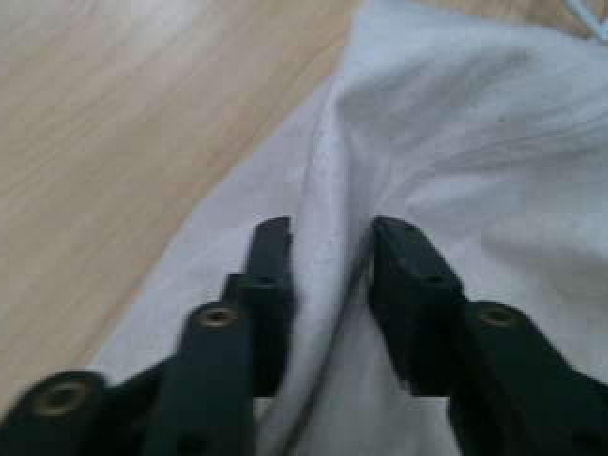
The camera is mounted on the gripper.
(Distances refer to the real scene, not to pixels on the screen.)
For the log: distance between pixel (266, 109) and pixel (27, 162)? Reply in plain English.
About 12.5 cm, straight-line.
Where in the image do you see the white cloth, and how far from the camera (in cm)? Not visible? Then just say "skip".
(496, 162), 15.9 cm
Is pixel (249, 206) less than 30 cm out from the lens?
yes
